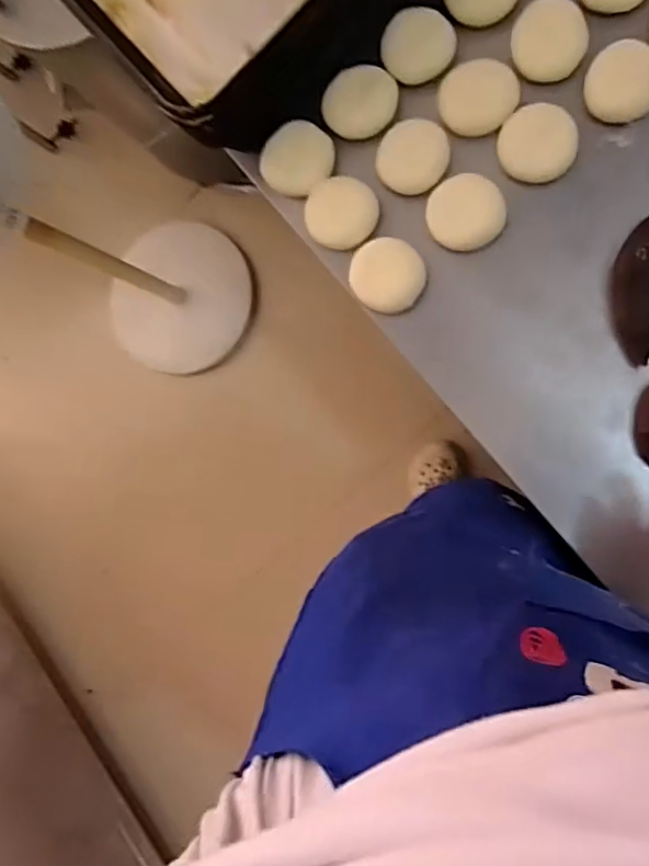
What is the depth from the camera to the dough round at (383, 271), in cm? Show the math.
Opposite edges: (348, 276), (427, 276)
True span across the view ≈ 7.0 cm
Span in the image = 427 - 348 = 79 px
Focal length ≈ 610 px
Depth = focal length × true span / span in the image = 610 × 7.0 / 79 = 54.1 cm
